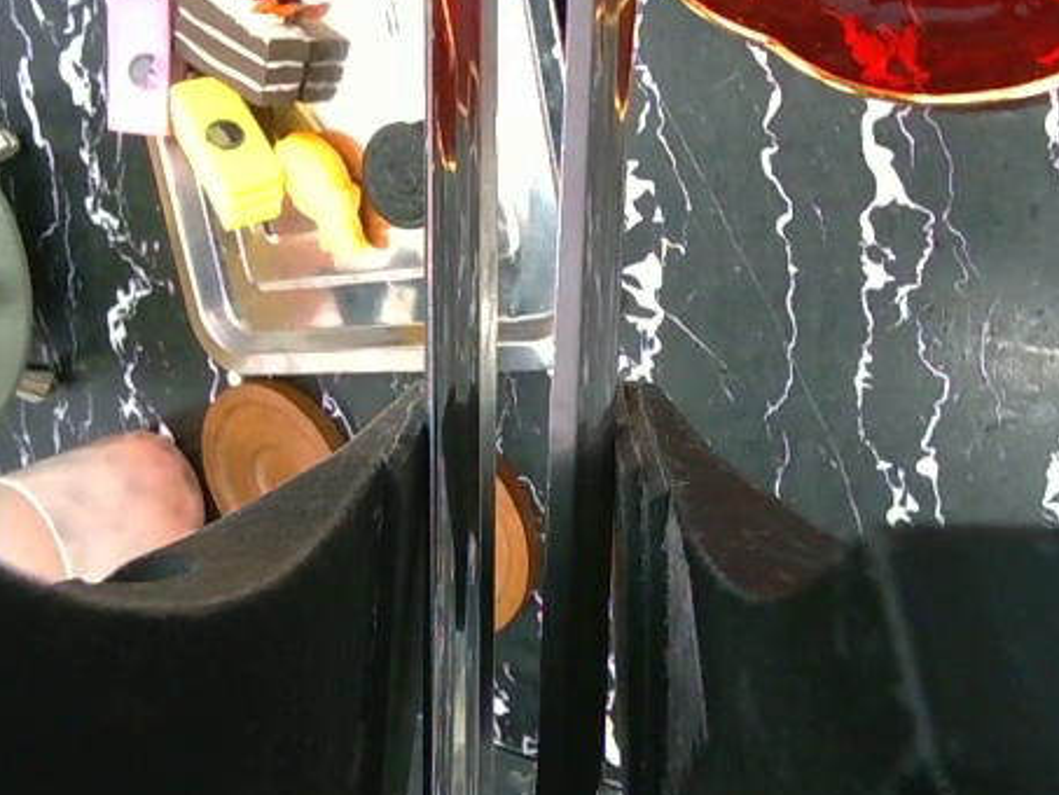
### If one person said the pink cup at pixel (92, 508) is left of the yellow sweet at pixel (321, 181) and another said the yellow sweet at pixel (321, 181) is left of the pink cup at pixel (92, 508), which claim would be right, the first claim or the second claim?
the first claim

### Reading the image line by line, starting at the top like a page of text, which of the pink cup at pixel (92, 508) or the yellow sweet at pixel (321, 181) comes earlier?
the yellow sweet

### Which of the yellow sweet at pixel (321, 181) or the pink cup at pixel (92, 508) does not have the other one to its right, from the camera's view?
the yellow sweet

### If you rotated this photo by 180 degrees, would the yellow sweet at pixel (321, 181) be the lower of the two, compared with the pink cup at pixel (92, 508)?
yes

